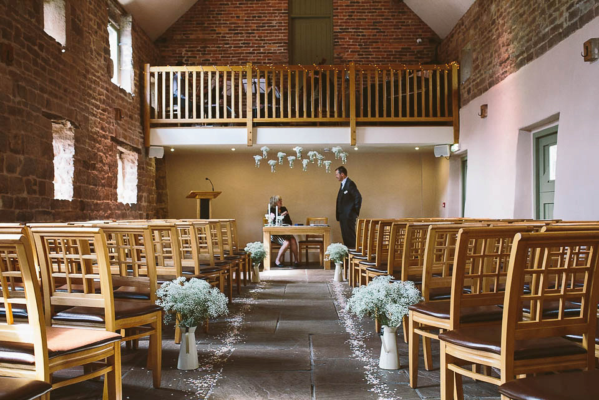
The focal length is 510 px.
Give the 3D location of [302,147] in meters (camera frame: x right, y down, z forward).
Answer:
(0.07, -1.05, 10.09)

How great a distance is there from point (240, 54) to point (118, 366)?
10.4 metres

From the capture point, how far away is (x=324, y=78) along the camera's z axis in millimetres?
10320

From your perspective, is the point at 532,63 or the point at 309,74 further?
the point at 309,74

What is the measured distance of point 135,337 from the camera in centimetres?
275

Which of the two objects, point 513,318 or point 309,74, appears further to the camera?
point 309,74

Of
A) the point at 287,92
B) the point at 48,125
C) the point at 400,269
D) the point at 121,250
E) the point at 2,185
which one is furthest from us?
the point at 287,92

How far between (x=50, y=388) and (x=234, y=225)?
5243 millimetres

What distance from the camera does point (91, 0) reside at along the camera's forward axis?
24.7ft

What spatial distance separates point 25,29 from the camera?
224 inches

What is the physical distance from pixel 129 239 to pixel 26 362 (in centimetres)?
169

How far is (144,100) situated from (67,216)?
3.66 m

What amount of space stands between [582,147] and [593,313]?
4.09 metres

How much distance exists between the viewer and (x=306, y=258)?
10.6 meters

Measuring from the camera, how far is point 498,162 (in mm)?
7695

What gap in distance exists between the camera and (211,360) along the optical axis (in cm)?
331

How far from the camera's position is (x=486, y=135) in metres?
8.20

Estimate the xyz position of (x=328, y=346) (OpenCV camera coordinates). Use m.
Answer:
(0.21, 1.05, 3.66)

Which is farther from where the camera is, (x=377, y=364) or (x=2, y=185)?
(x=2, y=185)

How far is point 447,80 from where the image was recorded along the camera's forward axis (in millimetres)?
9867

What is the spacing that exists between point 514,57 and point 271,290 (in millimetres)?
4769

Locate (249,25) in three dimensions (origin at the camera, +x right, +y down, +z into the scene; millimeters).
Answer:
(-1169, -4043, 11812)

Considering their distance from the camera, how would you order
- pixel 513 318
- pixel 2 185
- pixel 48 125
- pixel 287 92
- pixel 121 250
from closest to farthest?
1. pixel 513 318
2. pixel 121 250
3. pixel 2 185
4. pixel 48 125
5. pixel 287 92
